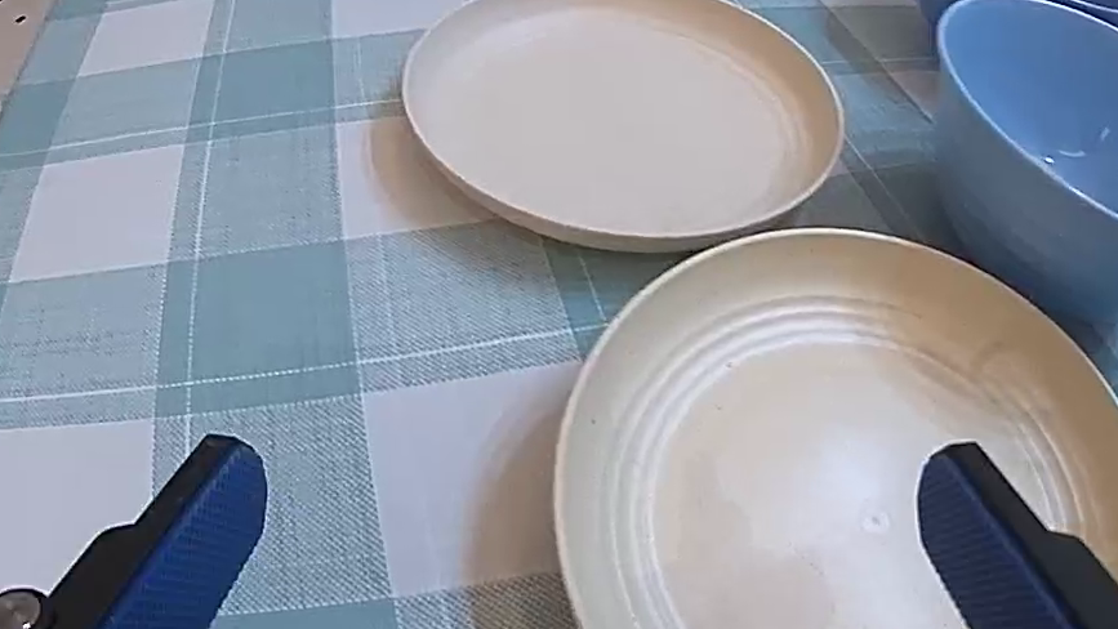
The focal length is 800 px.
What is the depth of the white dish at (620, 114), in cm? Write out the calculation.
Real span ≈ 23.9 cm
Edges: (402, 83), (841, 145)
Span in pixels = √((841 - 402)² + (145 - 83)²) = 443 px
Distance = focal length · real span / span in pixels = 800 · 23.9 / 443 = 43.2 cm
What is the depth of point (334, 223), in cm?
37.1
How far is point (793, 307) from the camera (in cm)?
32.2
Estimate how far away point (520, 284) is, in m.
0.354
